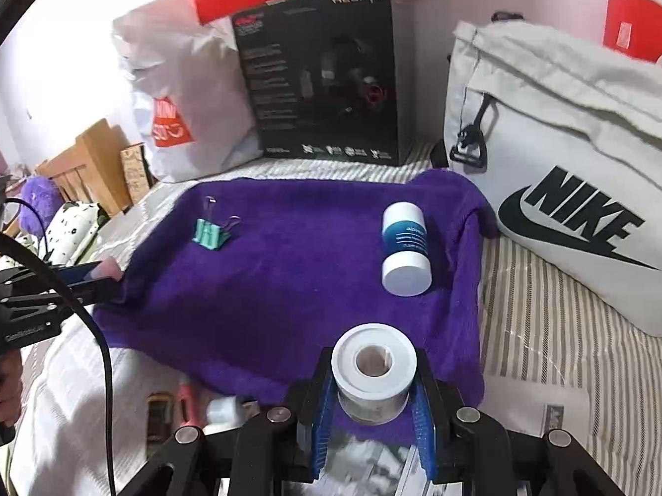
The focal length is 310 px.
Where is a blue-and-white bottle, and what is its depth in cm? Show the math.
Pixel: (406, 249)
Edge pixels: (383, 251), (427, 247)
Size in the image = sqrt((427 - 383)^2 + (251 - 247)^2) = 44 px
Physical size ≈ 3.3 cm
Distance from the camera = focal length * physical size / size in the image = 310 * 3.3 / 44 = 23.2 cm
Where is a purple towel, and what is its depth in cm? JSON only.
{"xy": [293, 264], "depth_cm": 26.6}
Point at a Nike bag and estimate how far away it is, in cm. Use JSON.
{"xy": [591, 180], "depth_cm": 17.3}
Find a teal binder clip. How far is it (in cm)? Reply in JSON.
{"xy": [211, 234], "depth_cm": 28.6}
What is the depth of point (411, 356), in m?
0.103
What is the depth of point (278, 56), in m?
0.285
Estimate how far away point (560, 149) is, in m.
0.184
